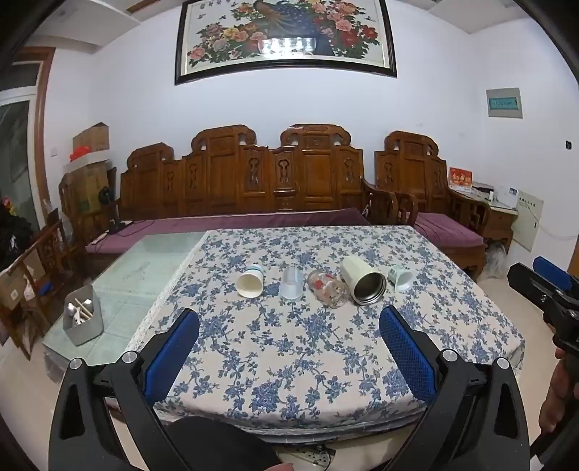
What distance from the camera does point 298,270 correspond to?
0.59 meters

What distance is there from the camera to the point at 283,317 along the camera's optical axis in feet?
1.61

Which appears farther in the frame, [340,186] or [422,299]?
[340,186]

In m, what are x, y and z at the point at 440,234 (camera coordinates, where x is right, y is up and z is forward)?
(0.885, 0.066, 1.088)

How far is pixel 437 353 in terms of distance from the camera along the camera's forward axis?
67 mm

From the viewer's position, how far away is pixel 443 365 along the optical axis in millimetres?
59

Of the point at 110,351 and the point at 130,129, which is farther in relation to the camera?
the point at 130,129

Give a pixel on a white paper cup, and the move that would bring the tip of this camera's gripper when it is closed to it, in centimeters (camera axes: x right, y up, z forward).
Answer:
[250,282], offset (-9.5, -5.4, 41.6)

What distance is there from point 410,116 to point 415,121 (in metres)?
0.06

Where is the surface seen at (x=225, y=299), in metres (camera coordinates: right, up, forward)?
(-0.163, -0.138, 0.547)

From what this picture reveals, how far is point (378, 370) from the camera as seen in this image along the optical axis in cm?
34.0

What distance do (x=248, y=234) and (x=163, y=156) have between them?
4.140ft

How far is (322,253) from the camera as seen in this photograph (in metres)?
0.77

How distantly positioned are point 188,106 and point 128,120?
2.191ft

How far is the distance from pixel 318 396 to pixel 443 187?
6.221ft

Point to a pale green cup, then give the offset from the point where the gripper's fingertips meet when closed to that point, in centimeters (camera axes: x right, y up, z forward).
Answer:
[401, 277], offset (30.0, -4.9, 40.8)

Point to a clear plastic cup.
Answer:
[291, 283]

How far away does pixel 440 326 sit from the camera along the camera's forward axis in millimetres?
411

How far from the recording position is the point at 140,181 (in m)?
1.56

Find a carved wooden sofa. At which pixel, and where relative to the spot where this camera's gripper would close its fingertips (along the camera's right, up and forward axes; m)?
(253, 181), offset (-0.257, 0.506, 1.438)

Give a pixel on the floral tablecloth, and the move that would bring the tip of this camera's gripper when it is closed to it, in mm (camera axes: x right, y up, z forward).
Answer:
[290,362], offset (2, -182, 245)
